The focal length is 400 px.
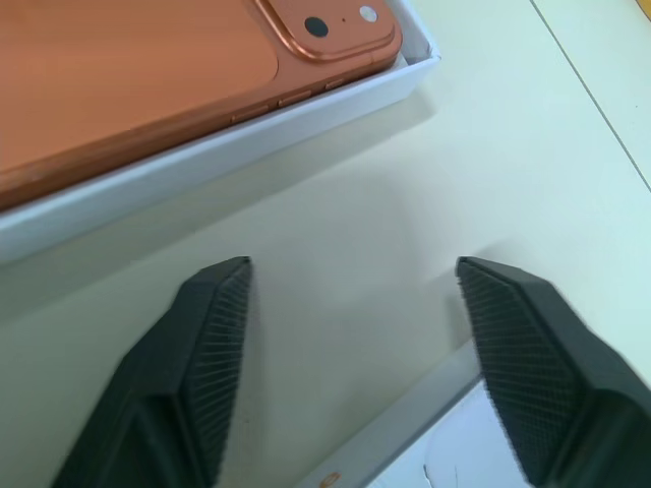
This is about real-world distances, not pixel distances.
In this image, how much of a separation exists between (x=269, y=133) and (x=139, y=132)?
0.032 m

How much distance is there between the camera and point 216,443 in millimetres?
69

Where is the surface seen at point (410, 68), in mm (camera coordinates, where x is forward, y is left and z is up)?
(122, -27, 53)

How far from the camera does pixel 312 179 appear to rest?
12.0 cm

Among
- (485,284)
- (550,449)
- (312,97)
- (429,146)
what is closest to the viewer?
(550,449)

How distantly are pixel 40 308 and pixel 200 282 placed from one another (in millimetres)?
39

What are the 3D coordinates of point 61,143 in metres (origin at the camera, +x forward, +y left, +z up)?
(0.076, 0.050, 0.019)

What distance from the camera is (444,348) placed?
119 millimetres

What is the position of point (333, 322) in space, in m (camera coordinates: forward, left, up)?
(0.110, -0.003, -0.022)

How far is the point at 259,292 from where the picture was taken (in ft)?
0.345

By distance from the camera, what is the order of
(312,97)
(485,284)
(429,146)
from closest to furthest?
(485,284) → (312,97) → (429,146)

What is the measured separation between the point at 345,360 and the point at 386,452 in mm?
25

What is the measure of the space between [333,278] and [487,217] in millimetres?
63

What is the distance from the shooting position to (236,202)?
0.109 meters

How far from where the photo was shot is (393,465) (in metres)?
0.099

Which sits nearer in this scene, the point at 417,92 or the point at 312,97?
the point at 312,97

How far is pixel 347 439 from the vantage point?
101 mm

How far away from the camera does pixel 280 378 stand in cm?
10.0

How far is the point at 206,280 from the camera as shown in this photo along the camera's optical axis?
0.078 meters

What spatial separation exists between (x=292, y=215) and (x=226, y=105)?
3.5cm

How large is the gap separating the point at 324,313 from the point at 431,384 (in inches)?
1.46

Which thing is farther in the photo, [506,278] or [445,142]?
[445,142]

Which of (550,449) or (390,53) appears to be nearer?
(550,449)
